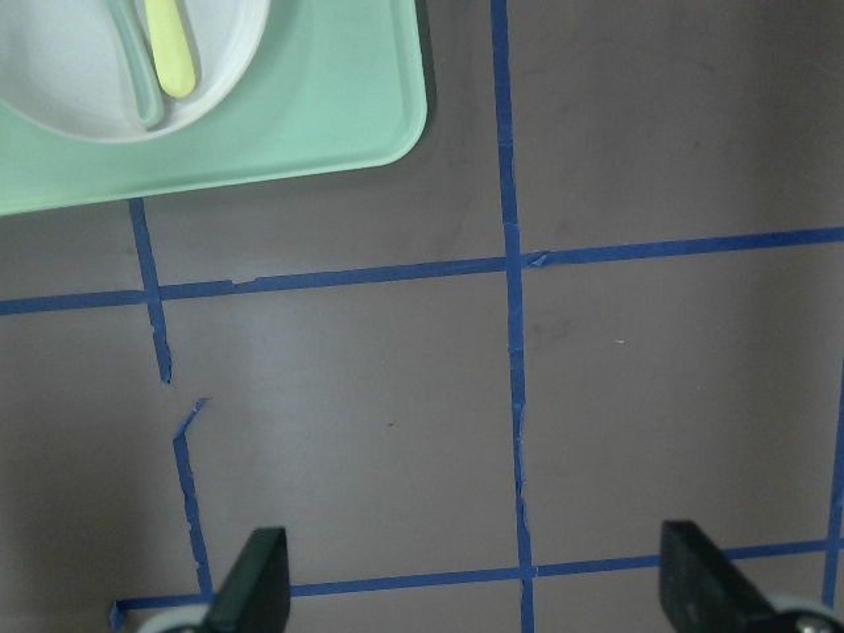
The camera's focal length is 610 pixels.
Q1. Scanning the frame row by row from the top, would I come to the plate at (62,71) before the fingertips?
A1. Yes.

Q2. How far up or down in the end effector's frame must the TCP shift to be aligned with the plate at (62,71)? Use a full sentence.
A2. The TCP, moving up or down in the end effector's frame to center on the plate at (62,71), needs to go 18.6 centimetres up.

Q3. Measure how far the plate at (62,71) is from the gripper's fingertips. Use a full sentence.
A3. The separation between the fingertips and the plate at (62,71) measures 37.9 centimetres.

